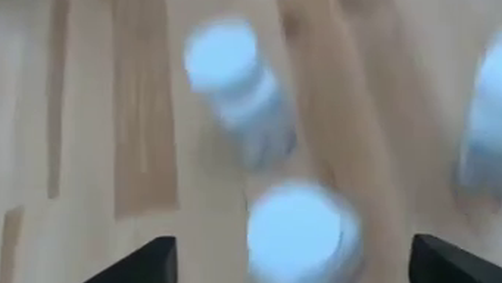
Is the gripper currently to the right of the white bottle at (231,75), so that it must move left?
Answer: yes
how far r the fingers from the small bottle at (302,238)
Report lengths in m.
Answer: 0.08 meters
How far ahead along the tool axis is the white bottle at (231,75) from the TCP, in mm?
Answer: 141 millimeters
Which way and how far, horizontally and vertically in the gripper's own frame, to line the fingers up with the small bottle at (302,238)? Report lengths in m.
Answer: right by 0.01 meters, down by 0.03 meters
